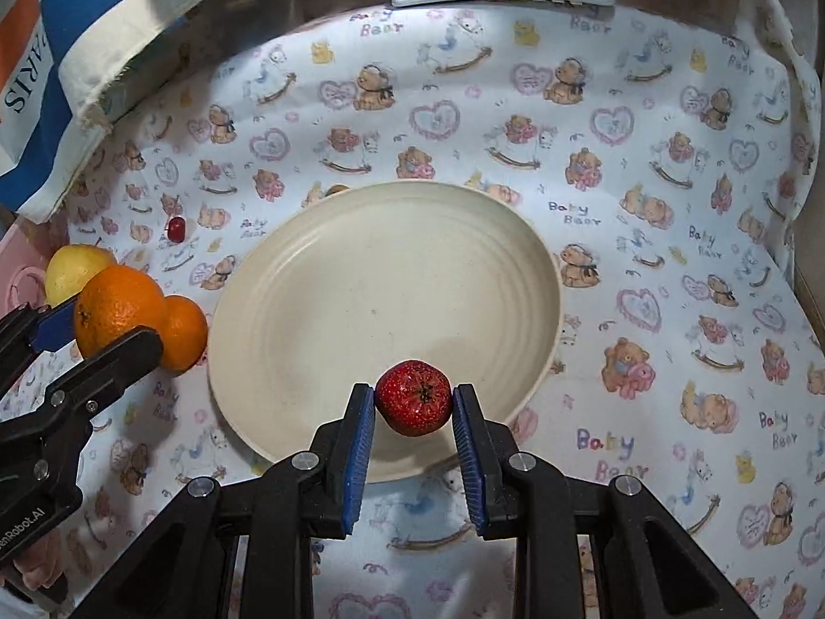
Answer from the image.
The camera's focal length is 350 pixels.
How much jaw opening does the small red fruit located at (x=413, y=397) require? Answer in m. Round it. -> For the small red fruit located at (x=413, y=397), the width is 0.03 meters.
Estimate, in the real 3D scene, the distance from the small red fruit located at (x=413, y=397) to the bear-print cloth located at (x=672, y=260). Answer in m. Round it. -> The direct distance between the small red fruit located at (x=413, y=397) and the bear-print cloth located at (x=672, y=260) works out to 0.22 meters.
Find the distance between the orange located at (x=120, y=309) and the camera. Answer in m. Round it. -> From the look of it, the orange located at (x=120, y=309) is 0.10 meters from the camera.
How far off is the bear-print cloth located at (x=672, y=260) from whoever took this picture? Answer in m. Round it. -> The camera sees the bear-print cloth located at (x=672, y=260) at a depth of 0.21 meters.
